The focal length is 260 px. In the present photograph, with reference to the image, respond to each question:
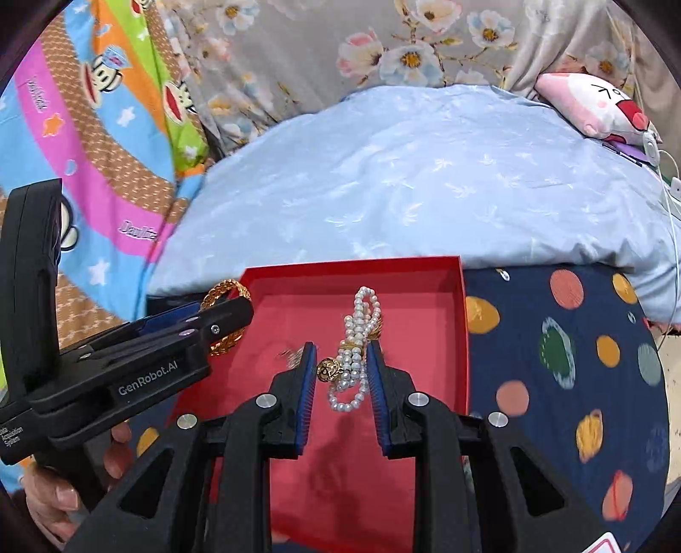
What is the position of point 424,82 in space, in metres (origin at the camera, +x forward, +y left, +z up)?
(0.697, -0.296, 0.725)

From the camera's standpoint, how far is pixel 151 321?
151mm

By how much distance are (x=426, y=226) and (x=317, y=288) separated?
14.3cm

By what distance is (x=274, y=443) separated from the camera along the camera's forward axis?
2.54 inches

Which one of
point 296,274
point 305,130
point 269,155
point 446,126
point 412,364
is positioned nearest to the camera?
point 412,364

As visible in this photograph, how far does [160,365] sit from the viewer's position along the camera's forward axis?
0.081 metres

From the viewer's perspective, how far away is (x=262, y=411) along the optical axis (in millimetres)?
73

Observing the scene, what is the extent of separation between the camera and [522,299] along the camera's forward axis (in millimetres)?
219

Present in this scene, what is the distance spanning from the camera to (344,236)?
315mm

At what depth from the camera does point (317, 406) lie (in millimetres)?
217

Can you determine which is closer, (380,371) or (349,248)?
(380,371)

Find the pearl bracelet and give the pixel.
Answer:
[356, 362]

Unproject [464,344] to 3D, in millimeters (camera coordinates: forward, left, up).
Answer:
(176, -90, -43)

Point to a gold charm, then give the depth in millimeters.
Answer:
(328, 368), 127 millimeters

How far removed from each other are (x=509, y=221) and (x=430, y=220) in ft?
0.319

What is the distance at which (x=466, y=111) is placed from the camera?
56.8 centimetres

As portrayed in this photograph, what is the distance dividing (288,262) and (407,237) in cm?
14.2

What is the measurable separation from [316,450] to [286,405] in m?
0.148

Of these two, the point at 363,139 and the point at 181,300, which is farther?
the point at 363,139
